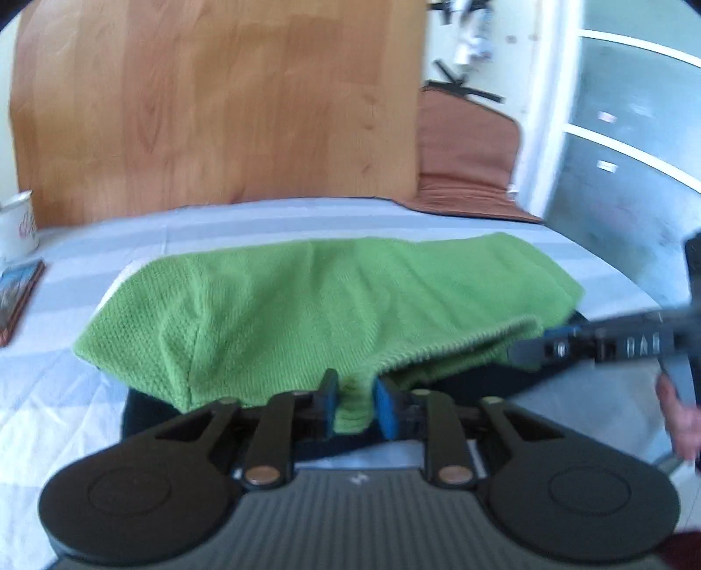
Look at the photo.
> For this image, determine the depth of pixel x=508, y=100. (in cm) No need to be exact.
61cm
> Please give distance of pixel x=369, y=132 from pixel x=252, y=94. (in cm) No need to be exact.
22cm
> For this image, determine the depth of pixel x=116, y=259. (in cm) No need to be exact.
31cm
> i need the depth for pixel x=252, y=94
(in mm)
423mm
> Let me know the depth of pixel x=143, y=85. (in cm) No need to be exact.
34cm
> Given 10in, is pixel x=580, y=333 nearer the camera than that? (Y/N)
Y
